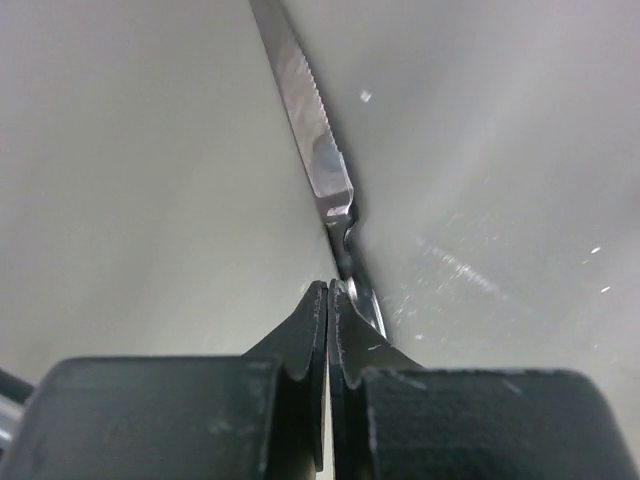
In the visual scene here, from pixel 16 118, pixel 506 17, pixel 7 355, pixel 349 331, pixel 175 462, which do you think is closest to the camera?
pixel 175 462

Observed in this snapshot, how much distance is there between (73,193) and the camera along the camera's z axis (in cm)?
19.0

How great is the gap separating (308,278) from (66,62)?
0.490ft

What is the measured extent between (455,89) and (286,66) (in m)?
0.07

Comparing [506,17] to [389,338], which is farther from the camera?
[389,338]

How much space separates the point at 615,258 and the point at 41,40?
28.4 cm

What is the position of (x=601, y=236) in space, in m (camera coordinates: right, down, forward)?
(0.130, -0.002, 0.182)

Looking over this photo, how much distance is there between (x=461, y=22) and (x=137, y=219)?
0.569 feet

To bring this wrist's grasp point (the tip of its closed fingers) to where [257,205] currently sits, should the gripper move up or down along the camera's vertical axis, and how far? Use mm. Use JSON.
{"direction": "up", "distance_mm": 36}

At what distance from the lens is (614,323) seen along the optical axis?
0.19 metres

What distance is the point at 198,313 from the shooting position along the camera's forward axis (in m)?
0.20

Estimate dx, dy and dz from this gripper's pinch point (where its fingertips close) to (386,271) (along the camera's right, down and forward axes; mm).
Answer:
(29, -4, 43)

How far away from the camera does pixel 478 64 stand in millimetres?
167

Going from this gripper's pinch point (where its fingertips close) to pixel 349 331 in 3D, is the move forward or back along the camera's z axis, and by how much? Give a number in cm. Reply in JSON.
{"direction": "back", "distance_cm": 5.5}

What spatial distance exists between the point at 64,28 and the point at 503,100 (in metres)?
0.20

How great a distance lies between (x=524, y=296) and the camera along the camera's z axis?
0.19m

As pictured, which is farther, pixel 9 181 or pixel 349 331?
pixel 9 181

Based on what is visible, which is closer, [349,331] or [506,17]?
[349,331]

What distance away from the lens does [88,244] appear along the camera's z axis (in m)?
0.20

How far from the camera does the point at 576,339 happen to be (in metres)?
0.20

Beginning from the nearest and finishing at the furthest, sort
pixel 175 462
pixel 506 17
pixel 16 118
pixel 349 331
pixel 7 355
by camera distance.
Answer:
pixel 175 462 → pixel 349 331 → pixel 506 17 → pixel 16 118 → pixel 7 355

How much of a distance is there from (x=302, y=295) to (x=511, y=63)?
142 millimetres

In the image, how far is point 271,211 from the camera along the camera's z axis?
18.8 centimetres

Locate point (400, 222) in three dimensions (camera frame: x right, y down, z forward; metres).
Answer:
(0.036, -0.009, 0.186)

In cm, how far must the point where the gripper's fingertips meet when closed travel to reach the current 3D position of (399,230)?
5.6

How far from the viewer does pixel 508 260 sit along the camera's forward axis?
18.7cm

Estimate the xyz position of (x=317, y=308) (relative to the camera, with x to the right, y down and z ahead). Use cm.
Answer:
(-0.2, 1.9, 11.2)
